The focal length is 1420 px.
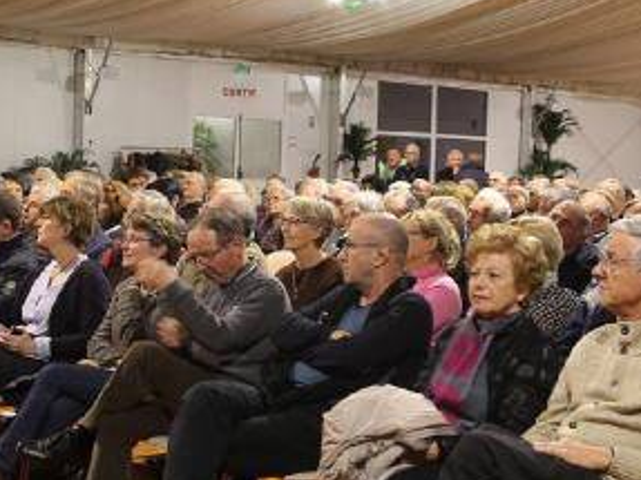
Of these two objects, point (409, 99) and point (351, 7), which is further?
point (409, 99)

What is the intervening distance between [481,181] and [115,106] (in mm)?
3962

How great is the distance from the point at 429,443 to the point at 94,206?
2334 mm

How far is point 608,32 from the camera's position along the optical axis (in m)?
16.7

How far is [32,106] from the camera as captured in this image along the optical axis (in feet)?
47.7

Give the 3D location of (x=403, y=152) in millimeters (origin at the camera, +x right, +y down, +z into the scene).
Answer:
(929, -1007, 16596)

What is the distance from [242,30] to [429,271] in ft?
35.0

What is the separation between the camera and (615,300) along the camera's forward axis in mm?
3569

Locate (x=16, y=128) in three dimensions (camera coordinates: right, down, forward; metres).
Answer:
(-3.14, -1.16, 14.45)

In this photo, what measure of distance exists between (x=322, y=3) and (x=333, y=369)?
1012cm

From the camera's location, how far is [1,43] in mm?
14121

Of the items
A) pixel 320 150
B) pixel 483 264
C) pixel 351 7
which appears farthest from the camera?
pixel 320 150

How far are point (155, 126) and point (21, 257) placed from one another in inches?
407

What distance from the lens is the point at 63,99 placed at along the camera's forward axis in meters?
14.8

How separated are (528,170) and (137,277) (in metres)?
15.5

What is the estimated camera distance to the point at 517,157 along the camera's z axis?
19987mm

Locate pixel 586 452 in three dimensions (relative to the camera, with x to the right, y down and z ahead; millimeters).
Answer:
(609, 492, 3410)

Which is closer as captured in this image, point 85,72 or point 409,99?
point 85,72

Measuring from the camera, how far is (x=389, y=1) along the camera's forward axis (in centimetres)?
1410

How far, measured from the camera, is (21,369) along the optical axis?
509cm

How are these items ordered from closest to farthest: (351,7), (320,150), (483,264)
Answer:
(483,264), (351,7), (320,150)

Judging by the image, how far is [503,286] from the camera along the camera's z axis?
3.86m

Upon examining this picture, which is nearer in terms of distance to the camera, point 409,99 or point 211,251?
point 211,251
